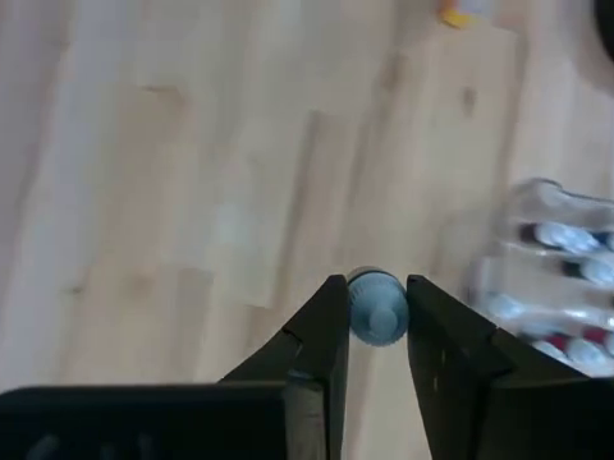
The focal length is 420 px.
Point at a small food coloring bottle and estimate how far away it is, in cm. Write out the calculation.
Position in the image: (376, 311)
Edge pixels: (377, 268), (380, 345)
Span in the image = √((380 - 377)² + (345 - 268)²) = 77 px
True span ≈ 1.8 cm
Depth = focal length · true span / span in the image = 420 · 1.8 / 77 = 9.8 cm
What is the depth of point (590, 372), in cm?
36.1
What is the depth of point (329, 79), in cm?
32.8
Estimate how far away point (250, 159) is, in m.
0.32
